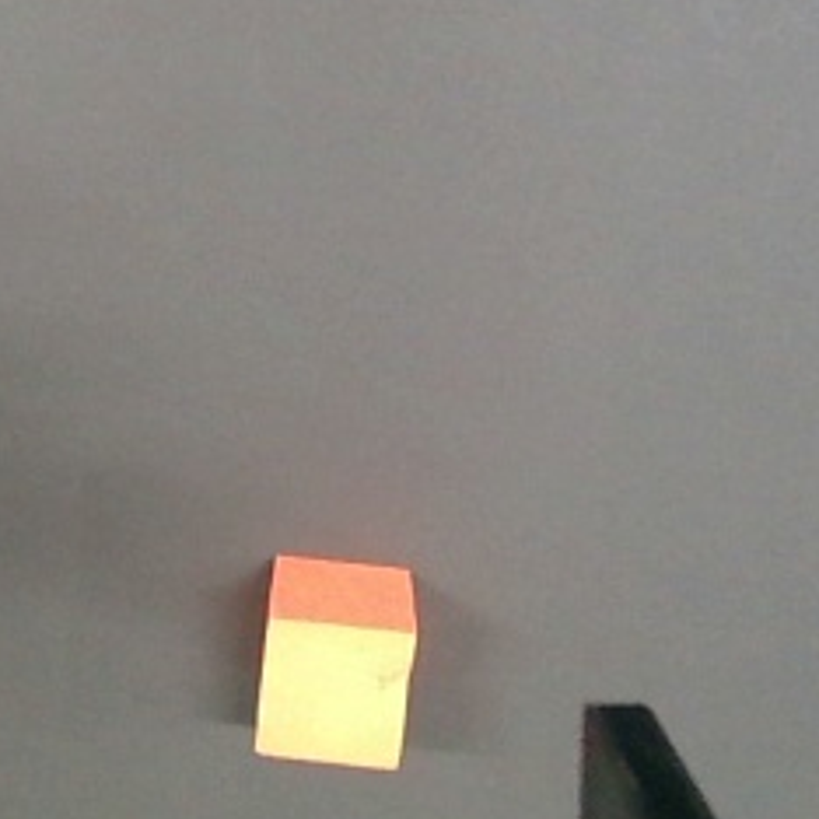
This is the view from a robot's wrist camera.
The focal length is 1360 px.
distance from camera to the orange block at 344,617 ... 0.55 m
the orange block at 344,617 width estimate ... 0.06 m
